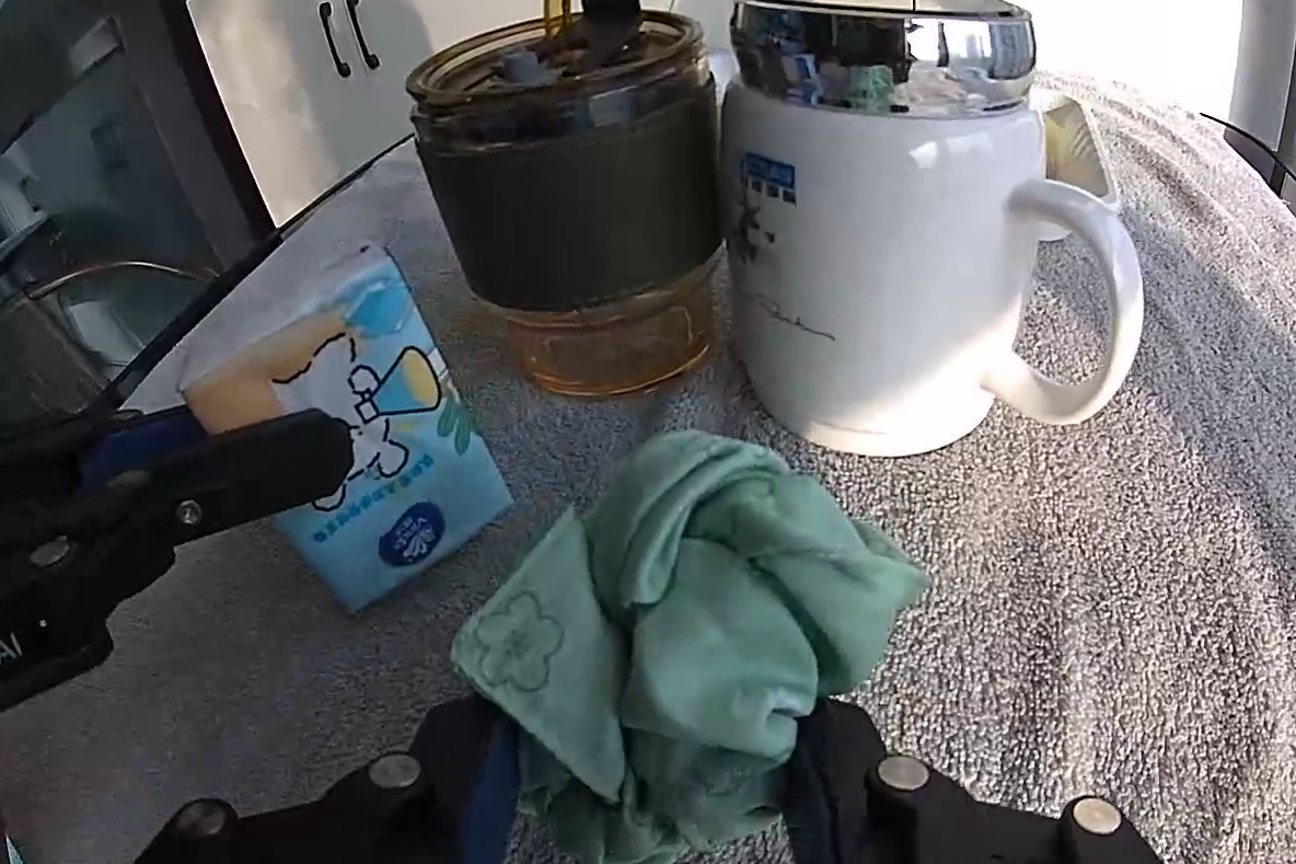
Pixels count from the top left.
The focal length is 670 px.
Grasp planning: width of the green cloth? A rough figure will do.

Around 5 centimetres.

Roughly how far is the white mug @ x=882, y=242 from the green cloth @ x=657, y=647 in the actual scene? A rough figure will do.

Around 10 centimetres.

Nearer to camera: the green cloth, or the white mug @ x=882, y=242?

The green cloth.

